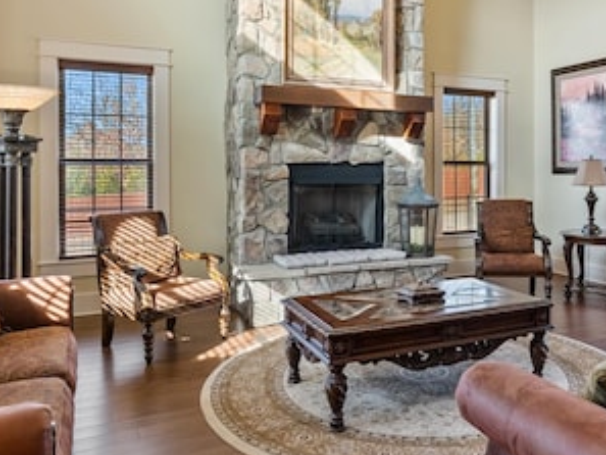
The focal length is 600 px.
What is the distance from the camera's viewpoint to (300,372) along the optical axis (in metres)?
3.73

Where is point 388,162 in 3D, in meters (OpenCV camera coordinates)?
(0.84, -0.63, 5.57)

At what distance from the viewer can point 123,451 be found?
293cm

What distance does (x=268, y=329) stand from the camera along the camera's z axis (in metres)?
4.72

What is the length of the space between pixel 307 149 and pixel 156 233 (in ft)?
4.70

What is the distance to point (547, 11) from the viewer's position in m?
6.33

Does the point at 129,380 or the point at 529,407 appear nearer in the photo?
the point at 529,407

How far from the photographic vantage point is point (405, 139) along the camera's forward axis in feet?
18.4

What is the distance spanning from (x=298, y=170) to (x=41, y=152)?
2.08 meters

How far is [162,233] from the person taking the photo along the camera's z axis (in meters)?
4.91

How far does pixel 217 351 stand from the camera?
14.0 ft

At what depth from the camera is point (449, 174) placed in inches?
256

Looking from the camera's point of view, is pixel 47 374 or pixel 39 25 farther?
pixel 39 25

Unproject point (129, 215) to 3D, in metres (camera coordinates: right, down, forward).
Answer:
(-1.26, -0.12, 4.81)

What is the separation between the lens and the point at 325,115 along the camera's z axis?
5358 mm

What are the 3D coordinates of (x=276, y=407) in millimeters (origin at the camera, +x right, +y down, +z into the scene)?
(-107, 922, 3272)

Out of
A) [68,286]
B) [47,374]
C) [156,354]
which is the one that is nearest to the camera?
[47,374]

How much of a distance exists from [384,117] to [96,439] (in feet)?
11.9

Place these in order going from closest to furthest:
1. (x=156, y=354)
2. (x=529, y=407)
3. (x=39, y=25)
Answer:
1. (x=529, y=407)
2. (x=156, y=354)
3. (x=39, y=25)

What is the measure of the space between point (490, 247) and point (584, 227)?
976 millimetres

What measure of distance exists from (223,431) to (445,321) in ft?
3.90

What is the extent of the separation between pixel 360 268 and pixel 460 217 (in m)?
2.01

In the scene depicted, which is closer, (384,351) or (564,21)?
(384,351)
